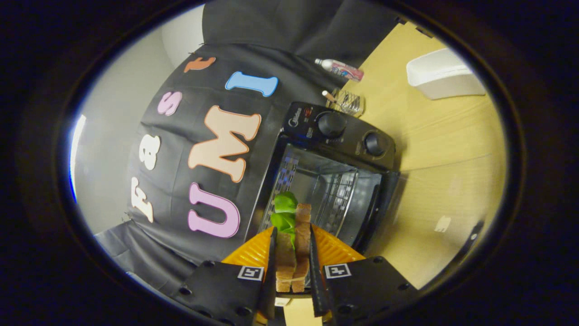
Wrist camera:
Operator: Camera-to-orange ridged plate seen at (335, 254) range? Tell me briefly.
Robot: That's 8.4 cm.
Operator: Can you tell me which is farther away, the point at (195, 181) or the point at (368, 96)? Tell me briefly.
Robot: It's the point at (195, 181).
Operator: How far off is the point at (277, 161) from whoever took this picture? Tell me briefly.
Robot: Roughly 16.6 cm.
